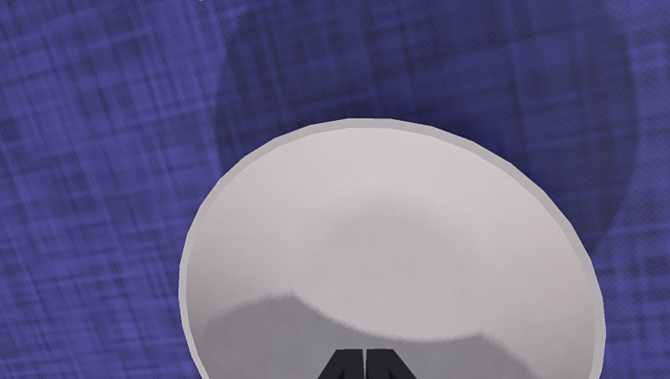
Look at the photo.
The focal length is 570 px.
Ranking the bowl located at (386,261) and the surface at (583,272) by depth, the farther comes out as the bowl located at (386,261).
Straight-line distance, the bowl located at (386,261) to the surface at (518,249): 5.1 centimeters.
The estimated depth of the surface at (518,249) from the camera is 20.2 centimeters.
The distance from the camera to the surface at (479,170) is 18.6 centimeters.
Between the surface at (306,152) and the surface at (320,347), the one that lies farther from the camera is the surface at (320,347).
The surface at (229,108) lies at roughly 22.6 centimeters from the camera.
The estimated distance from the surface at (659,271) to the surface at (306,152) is 13.3 centimeters.
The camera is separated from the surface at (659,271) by 20.5 centimeters.
